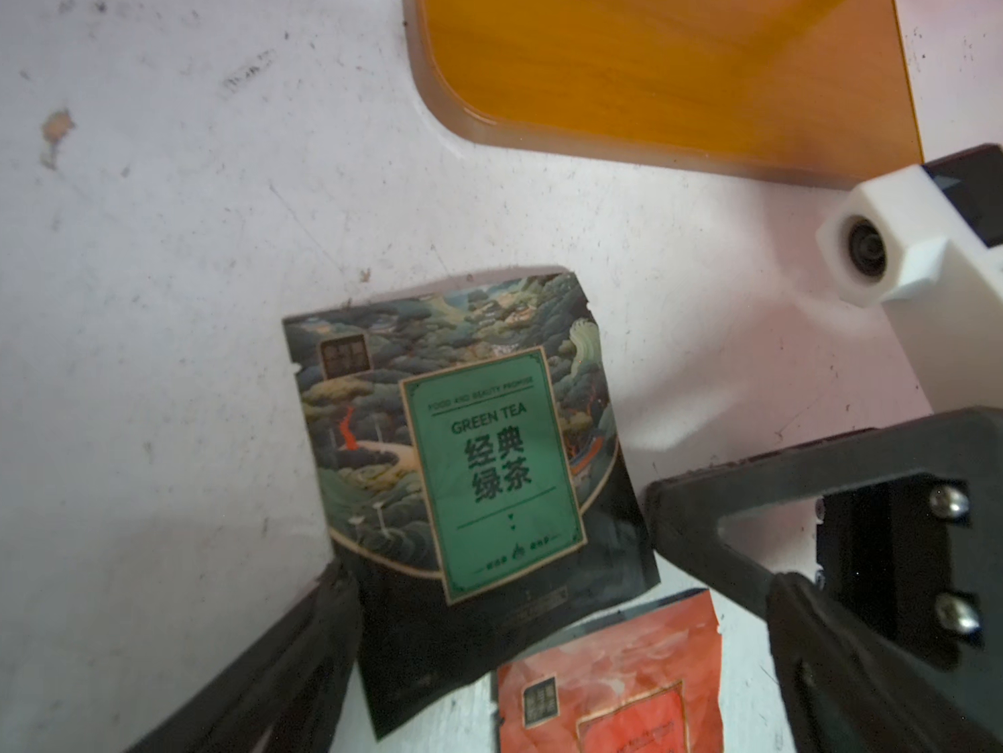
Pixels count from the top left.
- Please work out how wide the green label is. (in inches) Tell me briefly.
- The real width of the green label is roughly 1.4 inches.
- Depth to the green label, please. (in inches) Tell me briefly.
- The z-distance from the camera to the green label is 4.4 inches.
